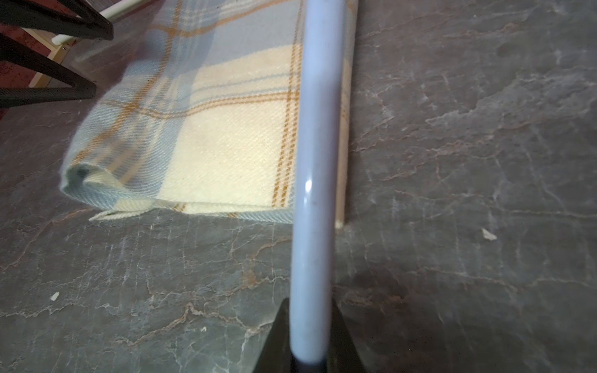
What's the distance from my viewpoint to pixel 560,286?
102 mm
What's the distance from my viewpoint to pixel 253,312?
145 mm
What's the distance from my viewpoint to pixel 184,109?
189 mm
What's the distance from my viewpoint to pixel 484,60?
156 mm
